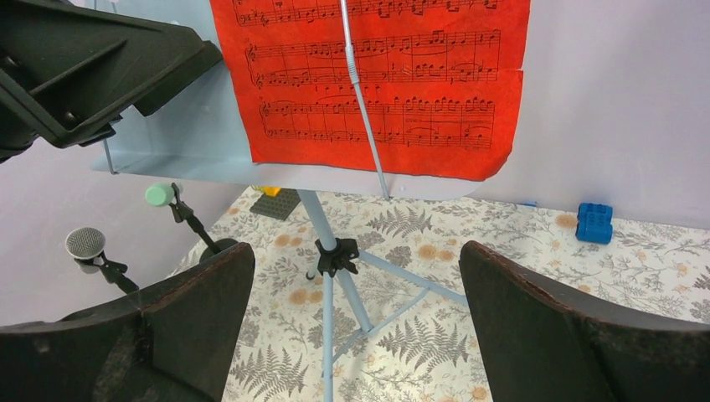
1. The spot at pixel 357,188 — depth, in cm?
about 26.9 centimetres
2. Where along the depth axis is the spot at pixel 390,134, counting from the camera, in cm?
about 25.5 centimetres
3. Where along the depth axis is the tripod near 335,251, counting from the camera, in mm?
about 471 millimetres
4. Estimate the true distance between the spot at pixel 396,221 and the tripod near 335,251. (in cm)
about 40.5 centimetres
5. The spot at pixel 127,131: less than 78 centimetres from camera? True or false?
true
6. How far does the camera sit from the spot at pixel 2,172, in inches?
about 25.0 inches
